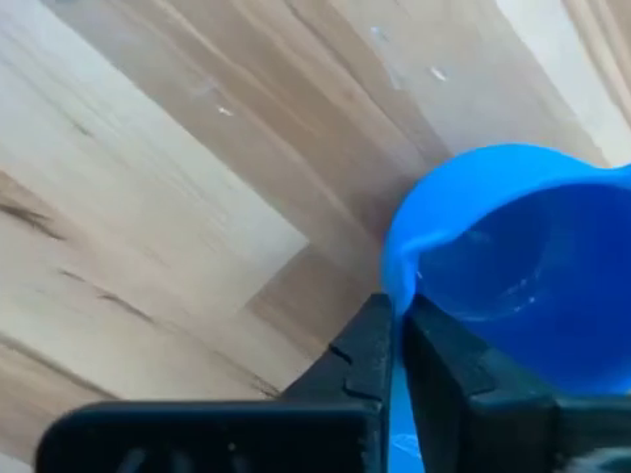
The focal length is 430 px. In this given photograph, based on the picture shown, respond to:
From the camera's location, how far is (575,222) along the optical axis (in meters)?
0.128

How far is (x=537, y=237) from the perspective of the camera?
13.7 cm

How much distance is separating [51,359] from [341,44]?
13.8 cm

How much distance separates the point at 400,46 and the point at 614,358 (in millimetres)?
111

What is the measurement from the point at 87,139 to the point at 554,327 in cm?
15.3

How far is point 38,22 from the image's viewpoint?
0.117 metres

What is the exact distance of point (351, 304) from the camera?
148mm

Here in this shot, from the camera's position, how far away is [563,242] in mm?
133

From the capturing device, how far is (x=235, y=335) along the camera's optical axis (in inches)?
5.90

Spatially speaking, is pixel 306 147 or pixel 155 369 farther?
pixel 155 369

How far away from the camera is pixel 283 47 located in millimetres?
120

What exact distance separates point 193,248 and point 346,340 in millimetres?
78

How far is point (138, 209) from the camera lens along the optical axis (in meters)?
0.134

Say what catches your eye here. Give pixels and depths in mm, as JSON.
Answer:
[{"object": "blue cup", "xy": [560, 263], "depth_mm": 134}]

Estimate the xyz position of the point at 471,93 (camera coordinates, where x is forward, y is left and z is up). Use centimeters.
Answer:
(12.5, -4.7, 4.3)

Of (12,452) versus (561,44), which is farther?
(12,452)

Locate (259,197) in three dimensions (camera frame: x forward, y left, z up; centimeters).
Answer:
(13.4, 1.7, 1.2)
